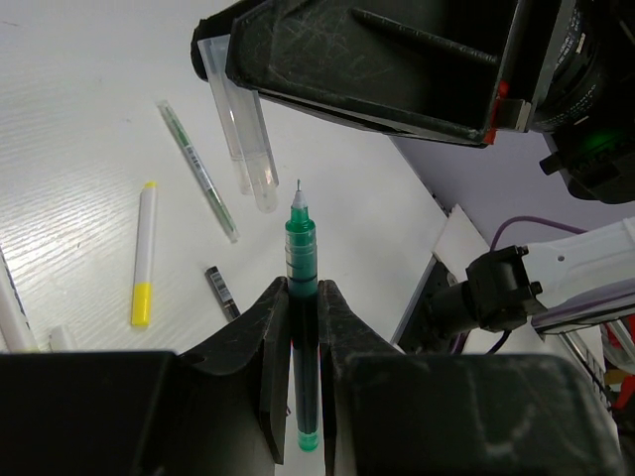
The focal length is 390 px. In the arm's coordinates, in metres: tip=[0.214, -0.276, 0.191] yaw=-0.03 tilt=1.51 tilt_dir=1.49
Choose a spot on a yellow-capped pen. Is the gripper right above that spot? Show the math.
Yellow-capped pen: pixel (142, 293)
Going straight down, the gripper lands at: (144, 384)
Error right in the picture ~ -0.019 m
Error up in the picture ~ 0.061 m
Picture right, in the arm's axes = (cos(yaw), sin(yaw)) = (cos(-0.03), sin(-0.03)) = (1.000, -0.030)
Picture up, in the arm's axes = (-sin(yaw), cos(yaw)) = (0.030, 1.000)
Move = error right * picture right + error up * picture up = -0.019 * (1.000, -0.030) + 0.061 * (0.030, 1.000) = (-0.017, 0.062) m
Goal = tip + move = (0.214, -0.276) + (-0.017, 0.062) = (0.197, -0.214) m
Length of the move = sqrt((-0.017)**2 + 0.062**2) = 0.064 m
Lined up (within 0.02 m)? 0.064 >= 0.02, so no
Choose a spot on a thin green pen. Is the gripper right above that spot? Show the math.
Thin green pen: pixel (169, 114)
Going straight down, the gripper lands at: (144, 384)
Error right in the picture ~ -0.041 m (measured in the arm's xy plane; from this camera angle, the point appears right of the landing spot)
Error up in the picture ~ 0.248 m
Picture right, in the arm's axes = (cos(yaw), sin(yaw)) = (cos(-0.03), sin(-0.03)) = (1.000, -0.030)
Picture up, in the arm's axes = (-sin(yaw), cos(yaw)) = (0.030, 1.000)
Move = error right * picture right + error up * picture up = -0.041 * (1.000, -0.030) + 0.248 * (0.030, 1.000) = (-0.034, 0.249) m
Goal = tip + move = (0.214, -0.276) + (-0.034, 0.249) = (0.180, -0.027) m
Length of the move = sqrt((-0.034)**2 + 0.249**2) = 0.251 m
Lined up (within 0.02 m)? 0.251 >= 0.02, so no
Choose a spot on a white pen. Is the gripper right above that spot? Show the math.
White pen: pixel (14, 324)
Going straight down, the gripper lands at: (144, 384)
Error right in the picture ~ -0.084 m
Error up in the picture ~ 0.019 m
Picture right, in the arm's axes = (cos(yaw), sin(yaw)) = (cos(-0.03), sin(-0.03)) = (1.000, -0.030)
Picture up, in the arm's axes = (-sin(yaw), cos(yaw)) = (0.030, 1.000)
Move = error right * picture right + error up * picture up = -0.084 * (1.000, -0.030) + 0.019 * (0.030, 1.000) = (-0.083, 0.022) m
Goal = tip + move = (0.214, -0.276) + (-0.083, 0.022) = (0.131, -0.254) m
Length of the move = sqrt((-0.083)**2 + 0.022**2) = 0.086 m
Lined up (within 0.02 m)? 0.086 >= 0.02, so no
